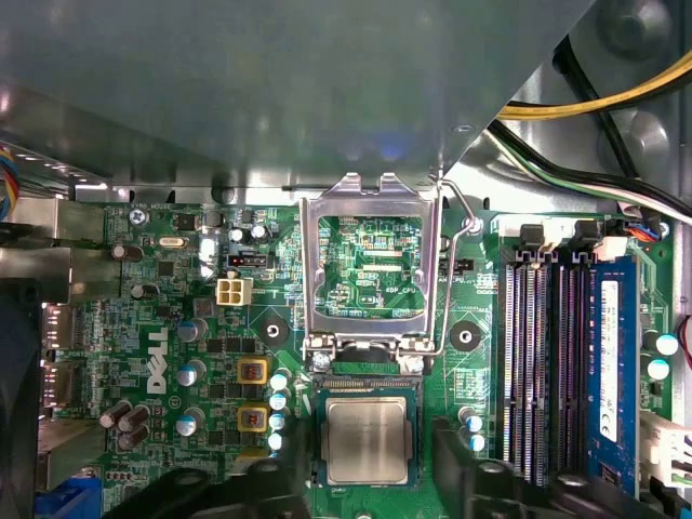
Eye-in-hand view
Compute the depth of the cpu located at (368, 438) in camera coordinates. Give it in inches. About 6.2 in from the camera.
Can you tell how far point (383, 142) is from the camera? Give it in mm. Roughly 114 mm.
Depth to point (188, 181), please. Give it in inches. It's about 6.6 in away.
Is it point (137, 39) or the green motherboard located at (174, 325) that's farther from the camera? That would be the green motherboard located at (174, 325).
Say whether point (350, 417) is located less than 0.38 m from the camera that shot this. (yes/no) Yes
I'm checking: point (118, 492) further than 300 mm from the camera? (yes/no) No
